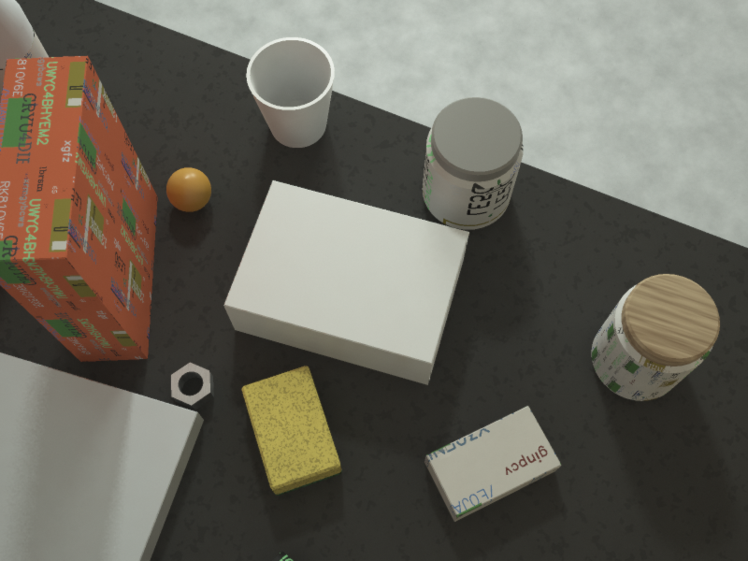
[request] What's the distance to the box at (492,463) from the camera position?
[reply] 676mm.
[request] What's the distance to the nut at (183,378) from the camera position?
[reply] 724mm.
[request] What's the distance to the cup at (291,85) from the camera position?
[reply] 820mm.
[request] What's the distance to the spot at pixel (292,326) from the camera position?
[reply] 694mm.
